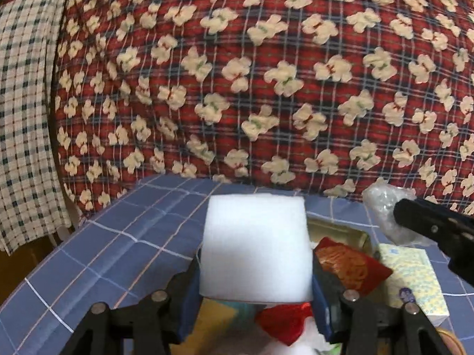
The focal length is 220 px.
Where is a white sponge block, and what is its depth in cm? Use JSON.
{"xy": [256, 254], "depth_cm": 9.8}
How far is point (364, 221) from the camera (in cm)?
41.5
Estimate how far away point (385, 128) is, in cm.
38.2
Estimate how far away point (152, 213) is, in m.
0.374
